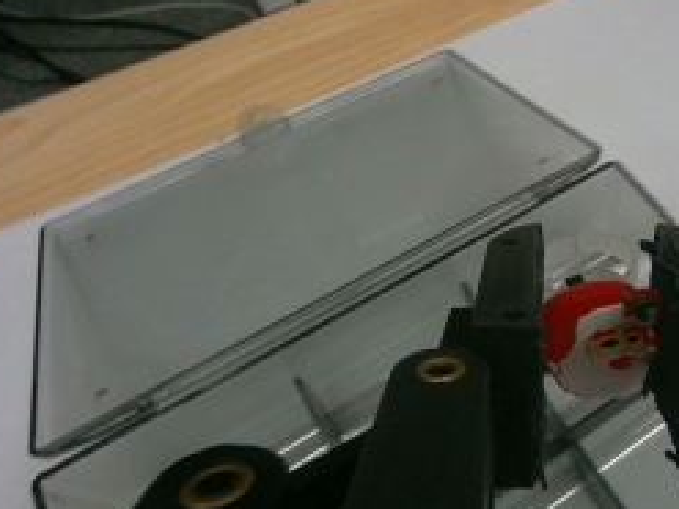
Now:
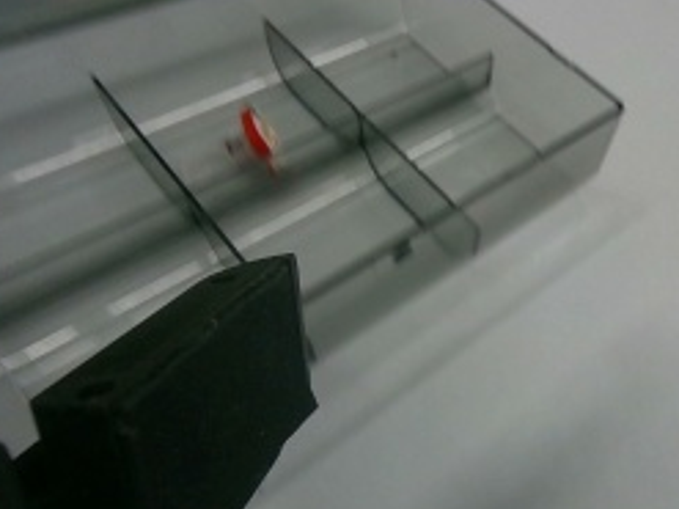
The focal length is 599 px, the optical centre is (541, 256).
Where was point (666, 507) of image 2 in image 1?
out of view
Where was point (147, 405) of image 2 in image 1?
on the gripper
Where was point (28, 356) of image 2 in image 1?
out of view
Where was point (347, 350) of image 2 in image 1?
out of view
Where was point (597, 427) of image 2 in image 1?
out of view
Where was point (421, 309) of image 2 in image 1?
out of view
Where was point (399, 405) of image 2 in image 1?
out of view
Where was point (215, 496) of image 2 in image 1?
on the gripper
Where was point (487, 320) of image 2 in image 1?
out of view
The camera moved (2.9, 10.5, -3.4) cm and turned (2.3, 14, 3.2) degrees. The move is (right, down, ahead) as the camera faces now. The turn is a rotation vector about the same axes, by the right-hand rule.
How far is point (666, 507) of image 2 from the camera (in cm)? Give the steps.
In image 1: out of view, so can't triangulate
Estimated depth ≈ 17.3 cm
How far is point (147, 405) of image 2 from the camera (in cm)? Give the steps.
In image 1: it moves with the camera, so can't triangulate
Estimated depth ≈ 5.6 cm
